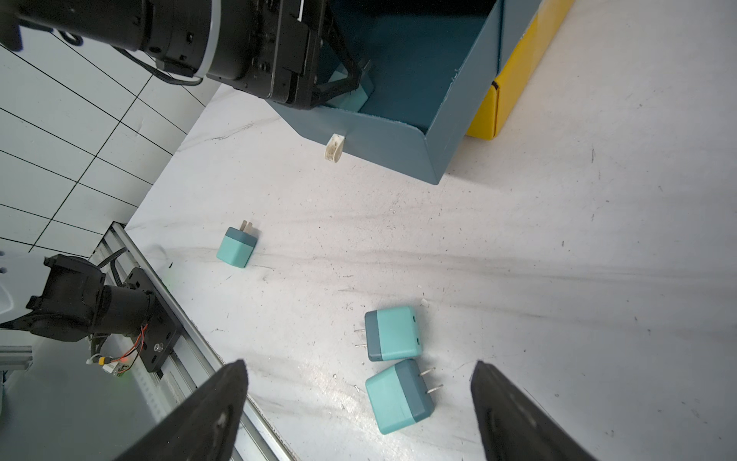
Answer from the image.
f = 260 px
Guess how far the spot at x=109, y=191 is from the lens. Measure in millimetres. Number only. 575
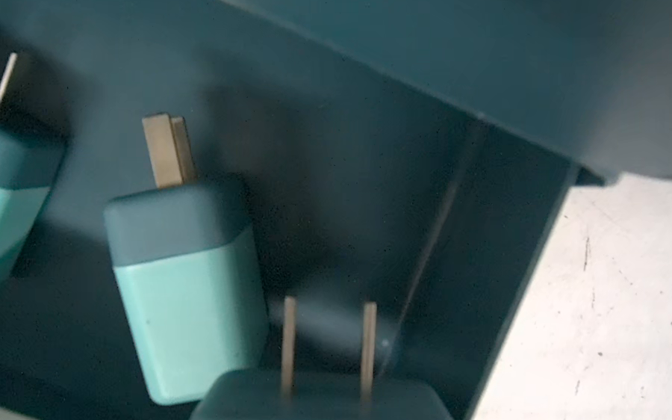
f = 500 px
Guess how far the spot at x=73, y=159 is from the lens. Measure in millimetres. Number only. 165
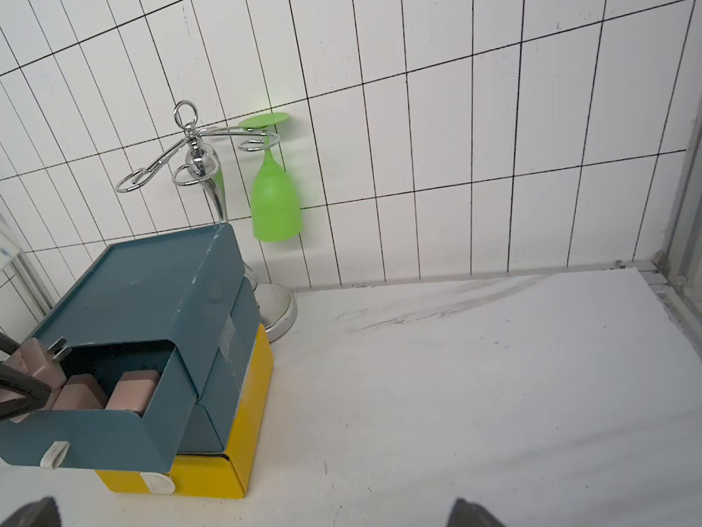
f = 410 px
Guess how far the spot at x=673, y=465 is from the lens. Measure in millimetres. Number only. 442
